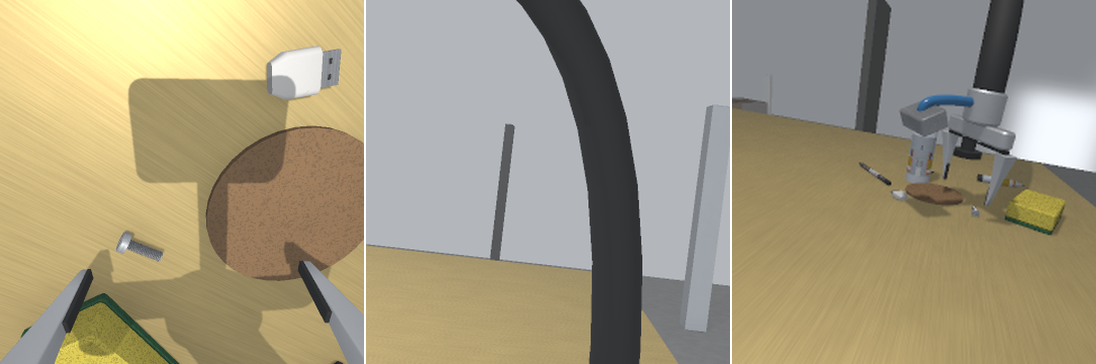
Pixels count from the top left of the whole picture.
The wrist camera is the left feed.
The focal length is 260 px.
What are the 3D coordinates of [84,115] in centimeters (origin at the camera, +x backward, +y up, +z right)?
(-11.8, 3.0, -4.4)

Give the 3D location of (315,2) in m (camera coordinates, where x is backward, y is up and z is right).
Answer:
(-0.101, 0.072, 0.054)

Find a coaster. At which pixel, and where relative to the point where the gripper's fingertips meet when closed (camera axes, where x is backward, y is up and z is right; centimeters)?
(294,202), offset (-1.2, 3.1, 5.5)

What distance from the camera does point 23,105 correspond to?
11.6 centimetres

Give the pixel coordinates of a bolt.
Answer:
[137, 248]

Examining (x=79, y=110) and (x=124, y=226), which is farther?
(x=124, y=226)

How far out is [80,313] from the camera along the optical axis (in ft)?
0.530

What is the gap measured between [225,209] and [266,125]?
4.8 centimetres

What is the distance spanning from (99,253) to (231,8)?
14.0 centimetres

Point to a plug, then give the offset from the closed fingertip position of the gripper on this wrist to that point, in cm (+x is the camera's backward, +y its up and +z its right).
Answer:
(302,72), offset (2.3, 8.8, 4.3)

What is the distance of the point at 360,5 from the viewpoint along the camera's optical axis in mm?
101

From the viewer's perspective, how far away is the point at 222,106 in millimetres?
118

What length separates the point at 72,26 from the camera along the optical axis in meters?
0.103

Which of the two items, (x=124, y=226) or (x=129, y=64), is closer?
(x=129, y=64)

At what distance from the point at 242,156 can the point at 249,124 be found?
16 mm

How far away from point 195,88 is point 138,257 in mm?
102

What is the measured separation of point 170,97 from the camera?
11.6 centimetres

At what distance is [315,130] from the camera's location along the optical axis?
0.394 ft

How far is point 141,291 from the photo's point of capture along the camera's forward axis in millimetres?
169
